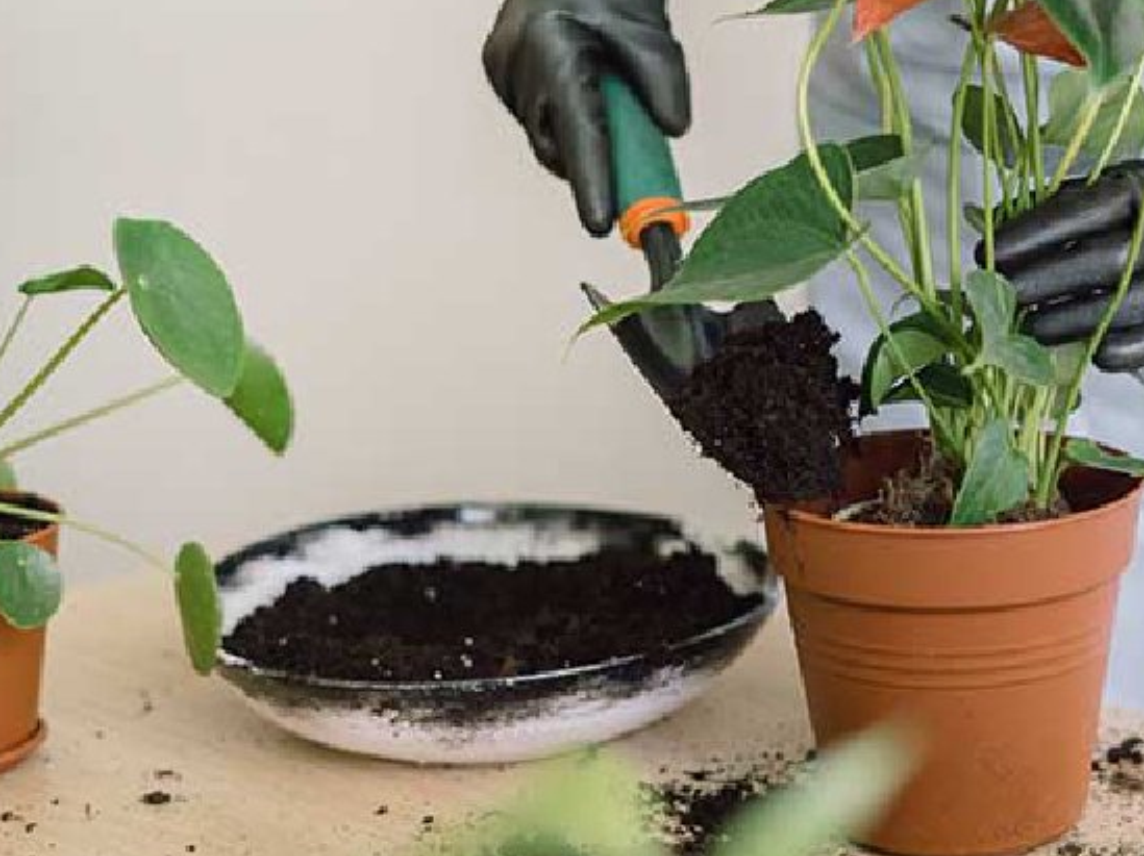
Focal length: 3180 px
I need the actual distance from the small terracotta pot seen at <961, 650> to the black gardening glove seen at <588, 30>, not the on-screen one. [feet] Tell me briefly. ~1.4 ft
Checking: how far is the spot at pixel <724, 411> from the spot at pixel <674, 544>, in feet? Tell me briefly. roughly 1.0 ft
How far does the camera sit from the black gardening glove seen at <588, 30>, in feet? Answer in a sentence. The camera is 5.1 ft from the black gardening glove seen at <588, 30>.
Checking: how far is the garden trowel from my camera right now, in feet? Tell me briefly. 4.7 ft, roughly.
Is the black ceramic bowl in excess of 2 ft from the lens? Return a boolean. true
